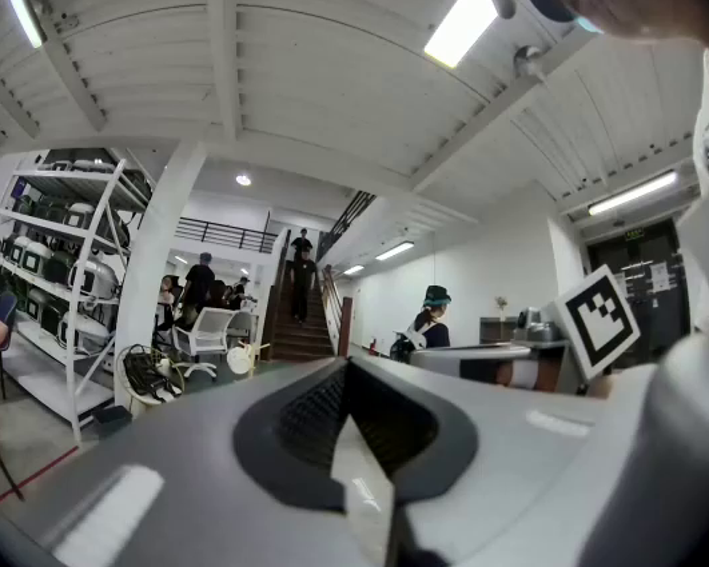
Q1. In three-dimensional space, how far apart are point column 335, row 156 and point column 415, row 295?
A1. ~9.4 feet

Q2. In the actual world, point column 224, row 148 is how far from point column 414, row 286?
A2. ~12.2 feet

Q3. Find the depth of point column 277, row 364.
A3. ~10.1 feet

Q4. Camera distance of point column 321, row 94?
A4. ~4.0 feet

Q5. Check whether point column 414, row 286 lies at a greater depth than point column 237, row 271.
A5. No

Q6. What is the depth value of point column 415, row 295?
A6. ~12.6 feet

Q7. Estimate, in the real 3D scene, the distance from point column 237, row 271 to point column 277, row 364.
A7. ~17.4 feet

